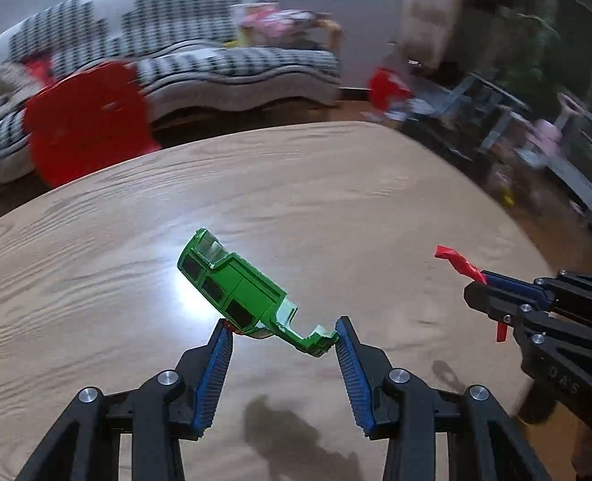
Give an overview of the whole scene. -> A green toy vehicle body is held up at the tips of two black and blue gripper fingers above a pale wooden table. Another black robotic part with a red strip at its tip reaches in from the right. Behind the table are a patterned sofa, a red chair and some blurry clutter.
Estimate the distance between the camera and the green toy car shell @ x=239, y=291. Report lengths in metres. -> 0.109 metres.
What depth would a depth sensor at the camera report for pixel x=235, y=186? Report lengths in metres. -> 0.336 metres.
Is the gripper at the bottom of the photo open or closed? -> The gripper is open, with a gap between its two fingertips.
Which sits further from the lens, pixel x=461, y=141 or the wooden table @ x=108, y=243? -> Pixel x=461, y=141.
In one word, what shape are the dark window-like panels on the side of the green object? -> Rectangular
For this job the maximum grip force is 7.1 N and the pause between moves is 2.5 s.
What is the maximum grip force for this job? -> 7.1 N
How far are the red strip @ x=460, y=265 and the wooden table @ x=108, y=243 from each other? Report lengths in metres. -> 0.326 metres.
